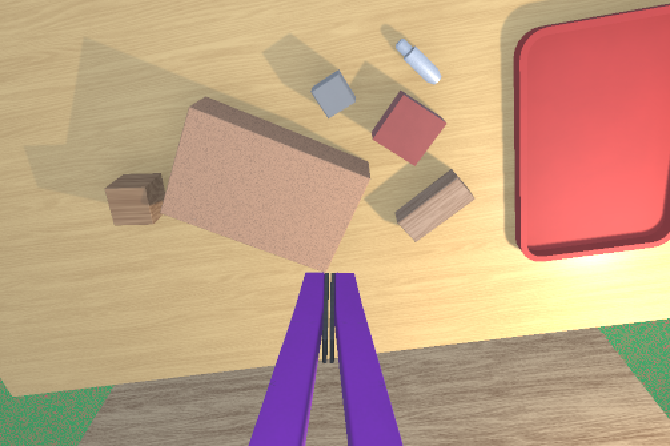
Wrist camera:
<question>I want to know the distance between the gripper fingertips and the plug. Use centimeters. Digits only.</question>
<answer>30.0</answer>
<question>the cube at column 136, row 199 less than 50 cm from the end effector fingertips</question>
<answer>Yes.</answer>
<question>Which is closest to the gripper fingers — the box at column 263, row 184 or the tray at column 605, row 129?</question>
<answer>box</answer>
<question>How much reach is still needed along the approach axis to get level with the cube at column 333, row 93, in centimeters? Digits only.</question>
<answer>27.3</answer>
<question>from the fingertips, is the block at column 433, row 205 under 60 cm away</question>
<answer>Yes.</answer>
